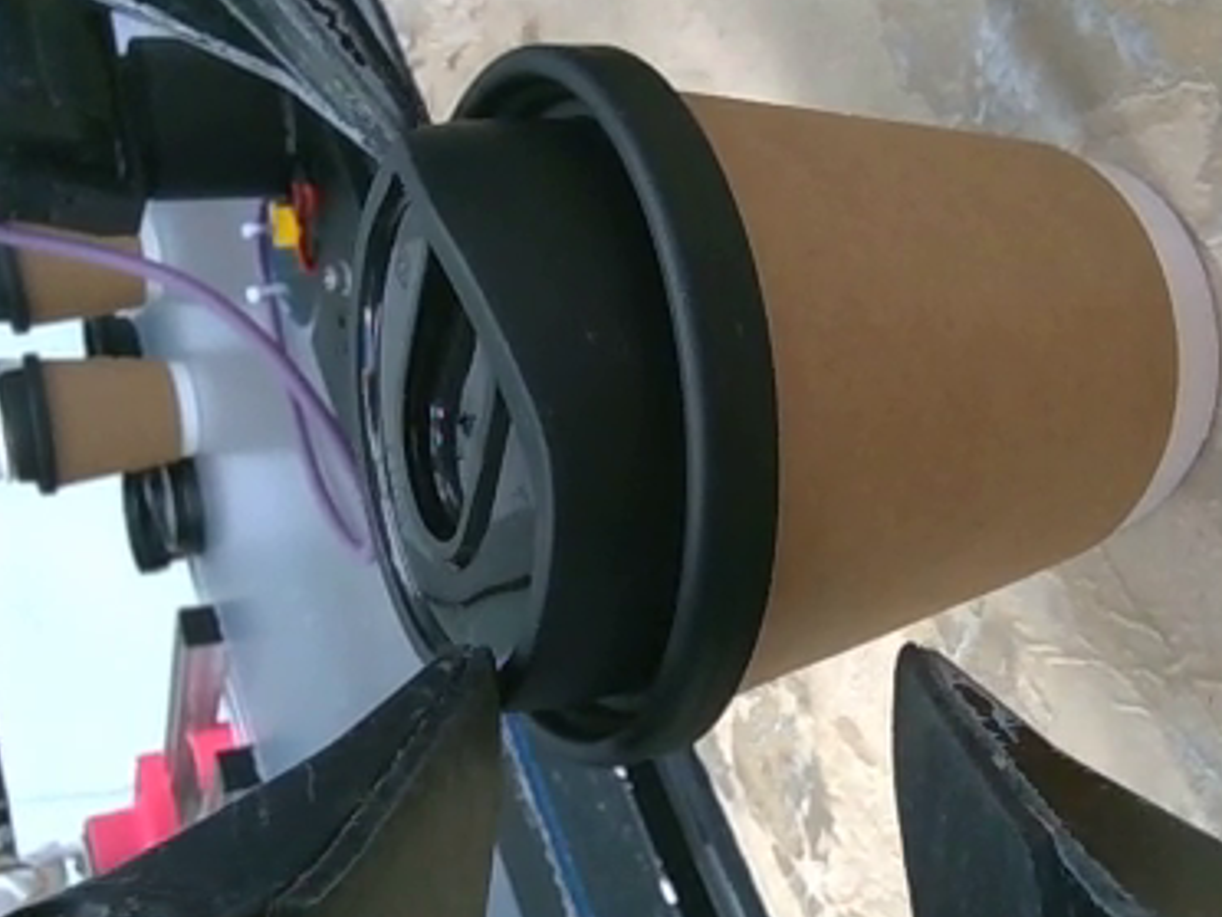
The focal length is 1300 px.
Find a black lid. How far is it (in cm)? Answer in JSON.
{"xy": [566, 359], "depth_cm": 12.9}
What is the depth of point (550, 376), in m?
0.129
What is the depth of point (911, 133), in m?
0.171
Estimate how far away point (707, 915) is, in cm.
35.8
